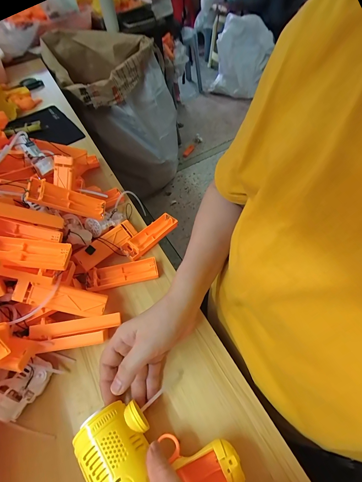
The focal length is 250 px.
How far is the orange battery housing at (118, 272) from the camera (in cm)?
38.6
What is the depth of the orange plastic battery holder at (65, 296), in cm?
31.3
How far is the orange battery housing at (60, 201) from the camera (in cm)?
37.0
